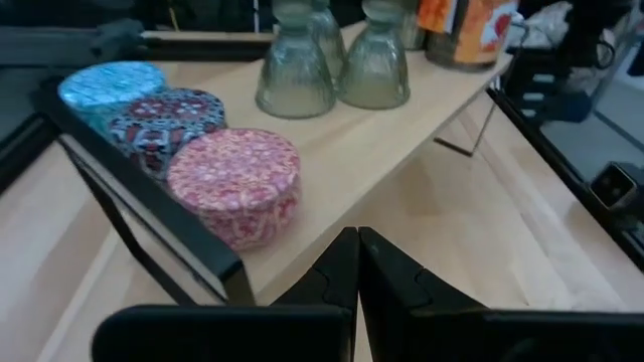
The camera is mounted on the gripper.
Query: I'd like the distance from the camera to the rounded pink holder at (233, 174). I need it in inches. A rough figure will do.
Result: 6
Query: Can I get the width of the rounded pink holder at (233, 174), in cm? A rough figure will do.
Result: 6
